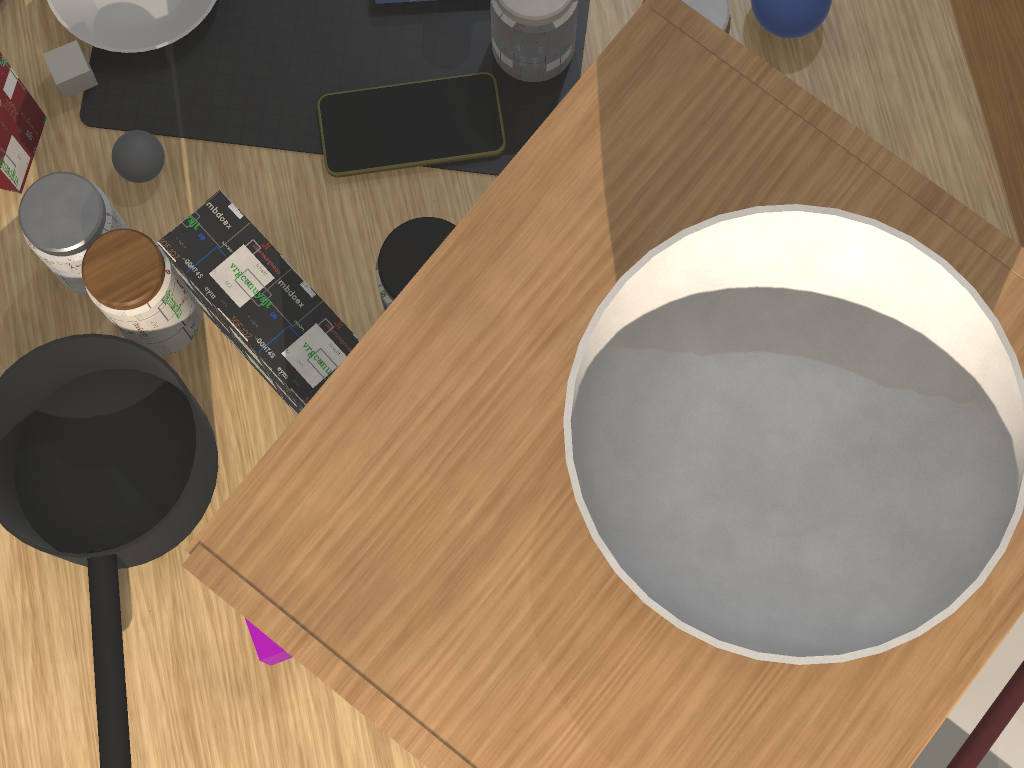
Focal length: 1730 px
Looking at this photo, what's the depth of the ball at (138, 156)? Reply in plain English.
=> Seen from the camera, the ball at (138, 156) lies at a depth of 140 cm.
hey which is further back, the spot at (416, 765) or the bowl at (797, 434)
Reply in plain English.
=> In terms of distance to the camera, between the spot at (416, 765) and the bowl at (797, 434) the larger belongs to the spot at (416, 765).
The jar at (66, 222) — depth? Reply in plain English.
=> Seen from the camera, the jar at (66, 222) lies at a depth of 130 cm.
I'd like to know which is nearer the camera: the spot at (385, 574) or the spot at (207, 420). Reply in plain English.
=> Comparing the spot at (385, 574) and the spot at (207, 420), the smaller distance from the camera belongs to the spot at (385, 574).
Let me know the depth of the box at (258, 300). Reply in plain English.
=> The distance between the lens and the box at (258, 300) is 121 cm.
